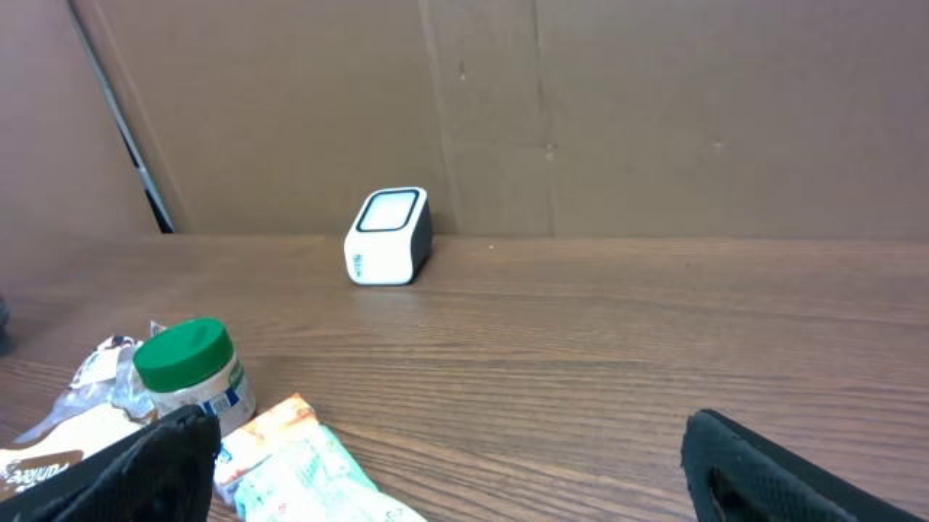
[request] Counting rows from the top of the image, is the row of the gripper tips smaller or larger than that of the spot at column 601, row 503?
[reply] smaller
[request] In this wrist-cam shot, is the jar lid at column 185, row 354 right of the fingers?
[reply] no
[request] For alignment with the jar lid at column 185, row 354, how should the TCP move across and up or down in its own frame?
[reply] left: 20.4 centimetres, down: 13.5 centimetres
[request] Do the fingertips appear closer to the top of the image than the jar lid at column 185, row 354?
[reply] no
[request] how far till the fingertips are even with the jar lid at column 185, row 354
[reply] 21.0 centimetres
